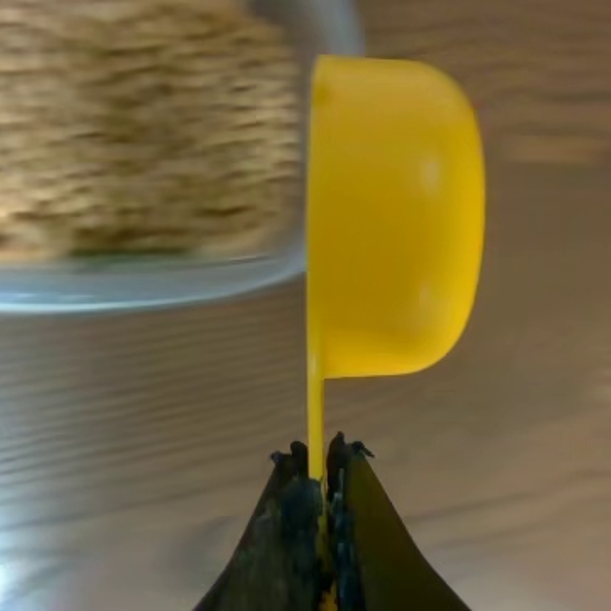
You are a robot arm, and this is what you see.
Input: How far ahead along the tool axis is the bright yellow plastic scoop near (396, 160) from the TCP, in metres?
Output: 0.023 metres
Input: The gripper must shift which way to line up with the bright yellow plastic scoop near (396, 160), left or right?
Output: right
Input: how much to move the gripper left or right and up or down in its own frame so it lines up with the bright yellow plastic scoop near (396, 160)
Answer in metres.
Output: right by 0.015 metres, up by 0.054 metres
